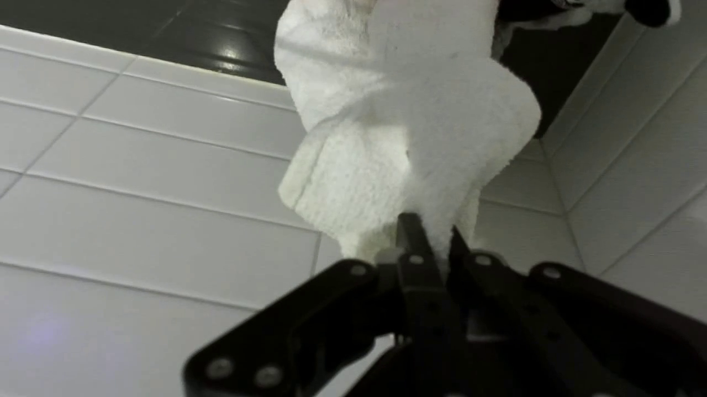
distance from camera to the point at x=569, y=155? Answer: Along the camera's viewing axis, the point at x=569, y=155 is 0.404 meters out.
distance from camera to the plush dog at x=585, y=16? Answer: Along the camera's viewing axis, the plush dog at x=585, y=16 is 0.312 meters out.
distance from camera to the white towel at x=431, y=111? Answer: Along the camera's viewing axis, the white towel at x=431, y=111 is 0.154 meters out.
